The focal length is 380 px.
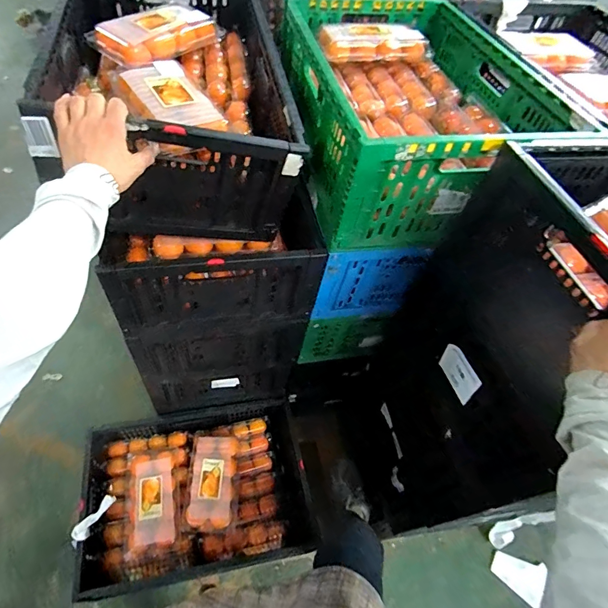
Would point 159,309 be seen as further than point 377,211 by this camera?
Yes

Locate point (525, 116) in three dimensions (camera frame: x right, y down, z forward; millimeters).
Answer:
(383, -330, 699)

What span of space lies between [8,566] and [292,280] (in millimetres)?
1221

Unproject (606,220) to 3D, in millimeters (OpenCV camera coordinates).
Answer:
(398, -113, 552)

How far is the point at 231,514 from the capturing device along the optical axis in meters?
0.99

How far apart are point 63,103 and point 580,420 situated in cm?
63.2

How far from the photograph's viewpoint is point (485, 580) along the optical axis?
1122 millimetres

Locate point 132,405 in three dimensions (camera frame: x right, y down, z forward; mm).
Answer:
(-671, 393, 1450)

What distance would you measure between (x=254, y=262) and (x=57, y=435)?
118.2 cm

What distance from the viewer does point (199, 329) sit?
0.78 m

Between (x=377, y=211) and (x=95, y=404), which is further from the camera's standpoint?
(x=95, y=404)

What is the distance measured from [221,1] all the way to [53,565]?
1529 millimetres

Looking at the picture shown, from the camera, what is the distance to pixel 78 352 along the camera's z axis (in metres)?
1.38

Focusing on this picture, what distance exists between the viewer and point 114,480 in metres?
1.00

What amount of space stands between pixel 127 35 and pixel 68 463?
1305 millimetres

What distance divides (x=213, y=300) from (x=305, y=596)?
1.631 feet

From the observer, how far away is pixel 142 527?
919 mm

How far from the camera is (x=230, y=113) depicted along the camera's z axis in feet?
2.27

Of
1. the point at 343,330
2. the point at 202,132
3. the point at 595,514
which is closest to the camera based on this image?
the point at 595,514

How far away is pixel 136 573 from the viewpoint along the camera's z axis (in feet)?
3.01

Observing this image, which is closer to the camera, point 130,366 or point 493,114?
point 493,114

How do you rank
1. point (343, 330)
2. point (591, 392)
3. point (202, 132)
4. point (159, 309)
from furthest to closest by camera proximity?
point (343, 330) → point (159, 309) → point (202, 132) → point (591, 392)

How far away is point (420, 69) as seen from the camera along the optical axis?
85.5cm
